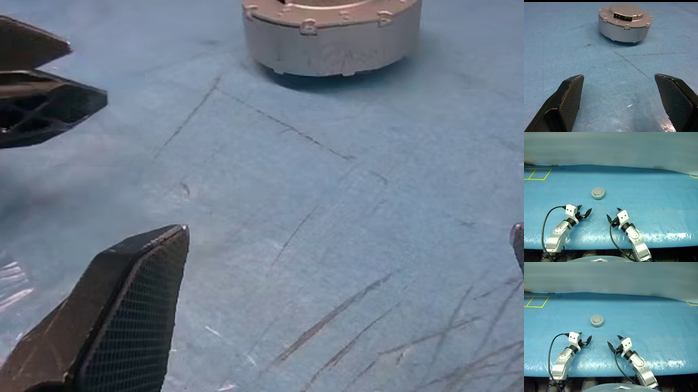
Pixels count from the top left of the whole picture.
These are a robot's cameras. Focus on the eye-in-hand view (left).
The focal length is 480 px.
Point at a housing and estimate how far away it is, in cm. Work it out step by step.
Position in the image: (331, 15)
Edge pixels: (243, 17), (420, 17)
Span in the image = 420 − 243 = 177 px
Actual span ≈ 9.4 cm
Distance = focal length × actual span / span in the image = 480 × 9.4 / 177 = 25.5 cm
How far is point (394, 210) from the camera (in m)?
0.184
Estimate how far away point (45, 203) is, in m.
0.206
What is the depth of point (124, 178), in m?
0.216
